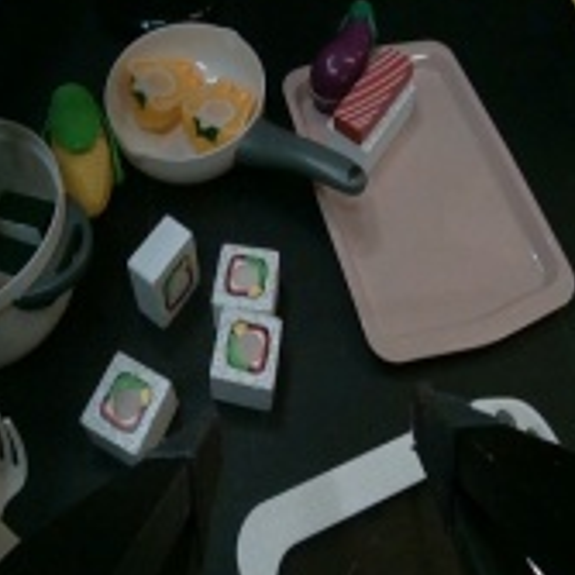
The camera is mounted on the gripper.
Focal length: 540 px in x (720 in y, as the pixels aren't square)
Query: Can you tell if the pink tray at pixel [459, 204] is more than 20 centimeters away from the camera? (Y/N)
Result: Y
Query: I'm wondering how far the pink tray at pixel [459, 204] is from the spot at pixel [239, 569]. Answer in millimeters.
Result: ~265 millimeters
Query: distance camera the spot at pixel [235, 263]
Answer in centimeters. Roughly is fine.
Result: ~37 centimeters
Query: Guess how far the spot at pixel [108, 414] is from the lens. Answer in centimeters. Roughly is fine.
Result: ~32 centimeters
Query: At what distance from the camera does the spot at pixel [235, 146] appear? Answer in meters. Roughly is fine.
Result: ~0.41 meters
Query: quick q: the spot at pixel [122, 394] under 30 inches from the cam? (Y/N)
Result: Y
